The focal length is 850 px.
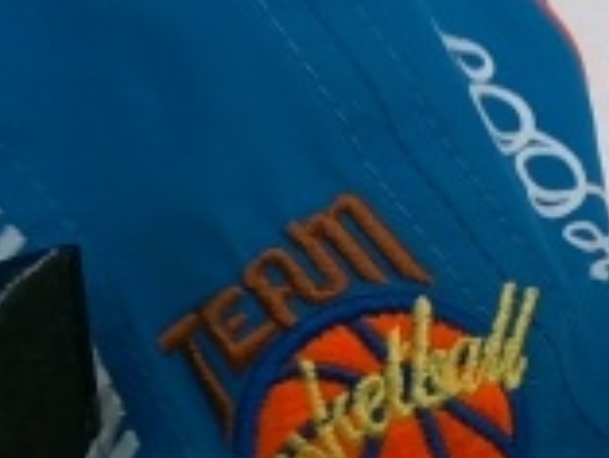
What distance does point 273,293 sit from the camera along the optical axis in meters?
0.12

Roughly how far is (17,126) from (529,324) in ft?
0.28

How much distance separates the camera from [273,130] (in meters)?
0.13

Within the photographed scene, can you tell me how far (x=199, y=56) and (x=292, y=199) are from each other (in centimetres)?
2.9

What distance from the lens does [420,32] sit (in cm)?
14.2

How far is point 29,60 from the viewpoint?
0.469 feet

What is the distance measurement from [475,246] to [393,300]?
0.01 metres

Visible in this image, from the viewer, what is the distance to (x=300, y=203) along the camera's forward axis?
129 mm

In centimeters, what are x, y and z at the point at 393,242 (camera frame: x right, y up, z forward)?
(1.4, -0.2, 12.6)

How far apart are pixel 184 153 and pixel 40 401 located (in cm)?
5.6

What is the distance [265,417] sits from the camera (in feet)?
0.38

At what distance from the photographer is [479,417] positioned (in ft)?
0.39

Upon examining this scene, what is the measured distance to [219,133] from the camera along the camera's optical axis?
0.14 metres

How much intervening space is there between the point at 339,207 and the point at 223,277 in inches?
0.80

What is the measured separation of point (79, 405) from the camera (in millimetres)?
99

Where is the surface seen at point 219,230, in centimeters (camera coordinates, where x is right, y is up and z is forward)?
(-1.3, 0.0, 13.0)

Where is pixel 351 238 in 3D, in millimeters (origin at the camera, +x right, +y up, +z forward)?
(7, -2, 127)
